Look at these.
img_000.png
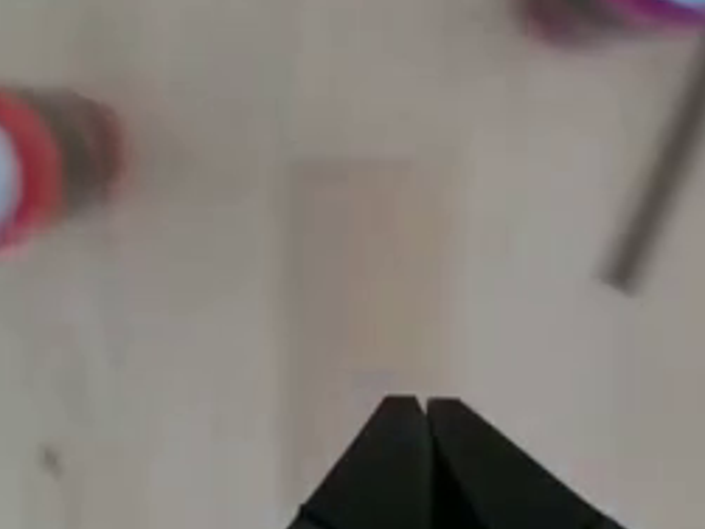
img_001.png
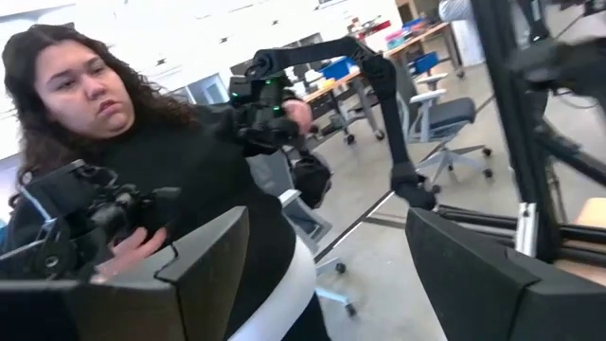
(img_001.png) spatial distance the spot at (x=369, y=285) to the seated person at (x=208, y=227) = 193.7 cm
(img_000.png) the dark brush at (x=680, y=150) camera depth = 24.9 cm
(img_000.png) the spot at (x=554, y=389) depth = 25.9 cm
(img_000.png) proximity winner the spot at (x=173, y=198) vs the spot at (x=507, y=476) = The spot at (x=507, y=476)
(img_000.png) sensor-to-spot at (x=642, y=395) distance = 26.0 cm
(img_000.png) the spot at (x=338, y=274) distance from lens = 25.1 cm
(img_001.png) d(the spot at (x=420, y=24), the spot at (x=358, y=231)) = 421.2 cm
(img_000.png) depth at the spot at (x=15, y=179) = 16.2 cm
